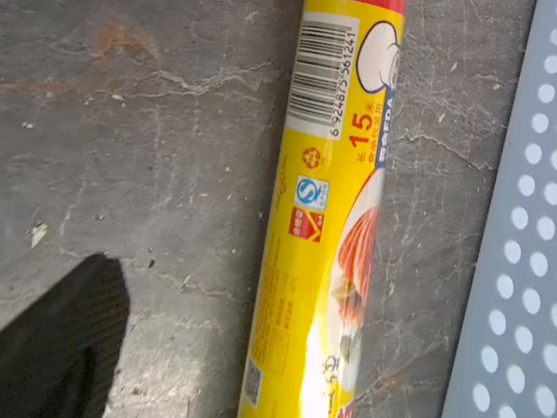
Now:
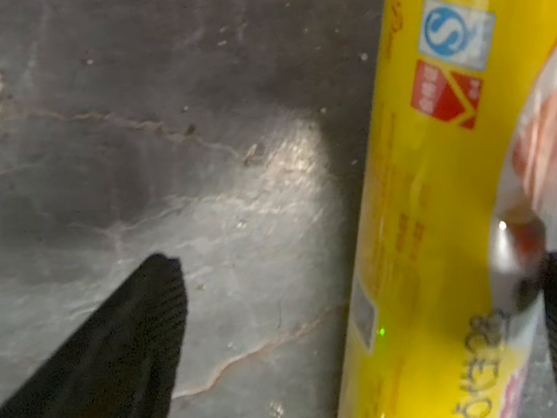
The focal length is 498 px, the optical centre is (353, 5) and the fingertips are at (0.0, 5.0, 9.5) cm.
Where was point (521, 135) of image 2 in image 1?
[343, 243]
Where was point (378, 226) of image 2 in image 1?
[266, 313]
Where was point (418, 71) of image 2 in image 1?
[293, 213]
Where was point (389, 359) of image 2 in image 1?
[268, 404]
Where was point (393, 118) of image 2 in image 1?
[279, 242]
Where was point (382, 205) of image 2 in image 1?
[269, 298]
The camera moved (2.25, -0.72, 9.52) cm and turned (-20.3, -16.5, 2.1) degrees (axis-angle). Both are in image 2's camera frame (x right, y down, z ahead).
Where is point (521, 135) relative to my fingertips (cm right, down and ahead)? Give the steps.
In image 1: (343, 243)
Lens distortion: small, but non-square pixels can throw off triangulation
Estimated depth ~ 8.3 cm
Right of the camera ~ 2.8 cm
Down from the camera ~ 2.0 cm
From the fingertips = (right, down, depth) - fingertips = (2.8, 2.0, 8.3) - (0.0, 5.0, 9.5) = (2.8, -3.0, -1.2) cm
Between the fingers? no
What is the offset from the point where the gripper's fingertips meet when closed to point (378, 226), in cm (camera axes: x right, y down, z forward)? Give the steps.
In image 1: (266, 313)
Lens distortion: small, but non-square pixels can throw off triangulation
Estimated depth ~ 9.7 cm
Right of the camera ~ 0.5 cm
Down from the camera ~ 4.0 cm
From the fingertips = (right, down, depth) - fingertips = (0.5, 4.0, 9.7) - (0.0, 5.0, 9.5) = (0.5, -1.0, 0.2) cm
Between the fingers? maybe
